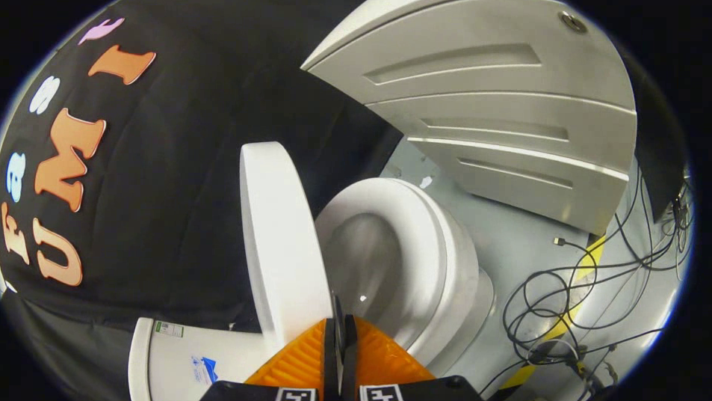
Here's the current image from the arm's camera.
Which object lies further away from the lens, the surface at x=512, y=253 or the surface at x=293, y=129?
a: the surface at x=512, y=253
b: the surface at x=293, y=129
b
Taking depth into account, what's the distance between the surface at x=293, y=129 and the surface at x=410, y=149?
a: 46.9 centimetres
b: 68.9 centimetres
a
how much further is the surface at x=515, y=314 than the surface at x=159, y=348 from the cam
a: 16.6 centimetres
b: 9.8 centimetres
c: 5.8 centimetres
a
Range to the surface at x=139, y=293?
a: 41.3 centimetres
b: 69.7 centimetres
b
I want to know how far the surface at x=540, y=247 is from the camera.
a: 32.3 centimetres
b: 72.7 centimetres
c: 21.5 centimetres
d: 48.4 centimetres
d
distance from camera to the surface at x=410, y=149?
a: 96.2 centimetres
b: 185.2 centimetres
a
